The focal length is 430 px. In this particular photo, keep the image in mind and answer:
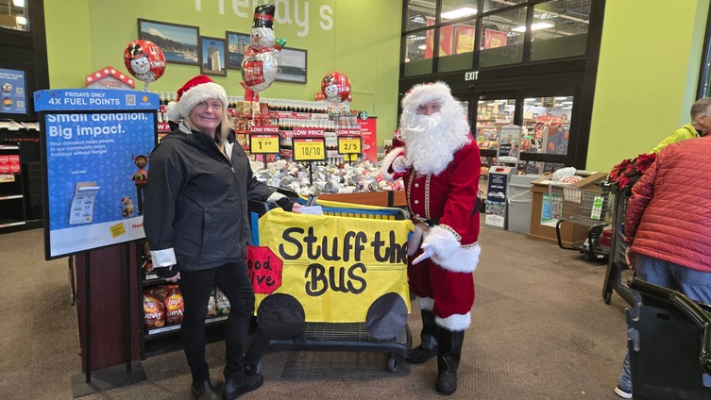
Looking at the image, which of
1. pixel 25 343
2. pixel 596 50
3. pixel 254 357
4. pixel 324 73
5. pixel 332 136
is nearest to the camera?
pixel 254 357

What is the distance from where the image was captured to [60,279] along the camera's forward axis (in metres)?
4.06

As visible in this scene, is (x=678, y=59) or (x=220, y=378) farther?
(x=678, y=59)

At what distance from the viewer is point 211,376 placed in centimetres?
249

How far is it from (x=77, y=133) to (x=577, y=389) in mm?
3014

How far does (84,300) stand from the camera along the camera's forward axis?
94.4 inches

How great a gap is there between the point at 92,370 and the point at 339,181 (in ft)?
7.67

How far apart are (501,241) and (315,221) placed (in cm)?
434

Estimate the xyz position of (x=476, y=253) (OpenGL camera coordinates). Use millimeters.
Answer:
(646, -285, -2279)

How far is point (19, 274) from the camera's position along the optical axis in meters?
4.18

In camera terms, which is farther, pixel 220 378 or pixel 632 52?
pixel 632 52

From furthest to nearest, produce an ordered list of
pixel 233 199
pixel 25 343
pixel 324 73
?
pixel 324 73
pixel 25 343
pixel 233 199

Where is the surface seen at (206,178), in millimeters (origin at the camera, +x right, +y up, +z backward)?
(-658, 94, -1881)

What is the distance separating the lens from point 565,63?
6.77 m

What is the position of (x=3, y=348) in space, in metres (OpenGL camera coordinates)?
(-2.29, -0.97, -2.77)

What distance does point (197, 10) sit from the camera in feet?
25.6

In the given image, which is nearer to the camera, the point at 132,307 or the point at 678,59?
the point at 132,307

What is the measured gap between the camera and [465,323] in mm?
2301

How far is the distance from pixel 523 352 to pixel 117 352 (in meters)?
2.59

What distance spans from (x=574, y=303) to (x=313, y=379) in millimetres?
2561

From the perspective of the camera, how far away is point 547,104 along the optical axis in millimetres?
7254

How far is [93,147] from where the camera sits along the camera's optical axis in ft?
6.85

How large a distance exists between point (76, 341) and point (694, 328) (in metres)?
3.37
